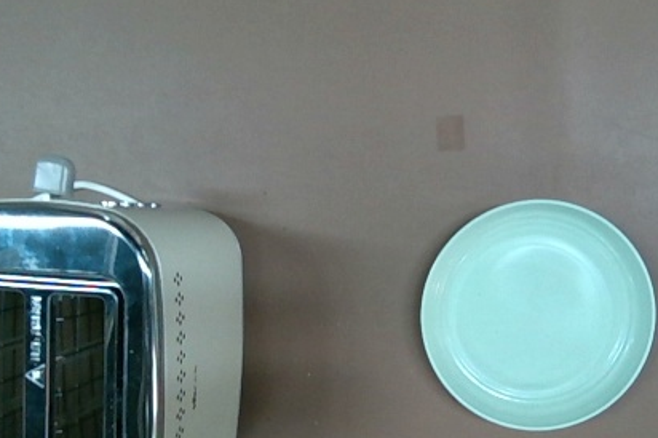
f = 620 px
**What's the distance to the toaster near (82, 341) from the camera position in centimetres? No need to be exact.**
40 cm from the camera.

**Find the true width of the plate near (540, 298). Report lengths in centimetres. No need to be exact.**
Around 20 cm across.

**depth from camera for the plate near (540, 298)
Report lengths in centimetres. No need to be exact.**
The plate near (540, 298) sits about 54 cm away.

